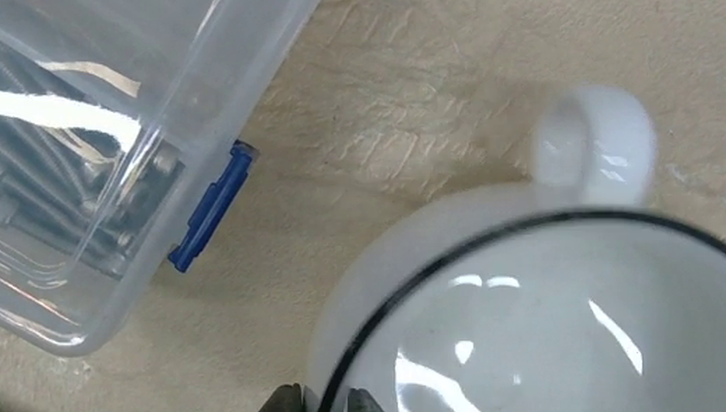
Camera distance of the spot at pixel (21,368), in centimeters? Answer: 15.9 cm
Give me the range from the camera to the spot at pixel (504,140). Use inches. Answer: 6.5 in
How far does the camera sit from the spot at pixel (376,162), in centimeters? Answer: 16.1 cm
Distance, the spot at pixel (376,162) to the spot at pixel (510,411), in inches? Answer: 3.0 in
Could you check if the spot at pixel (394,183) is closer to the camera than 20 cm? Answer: yes
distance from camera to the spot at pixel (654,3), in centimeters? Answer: 16.3 cm
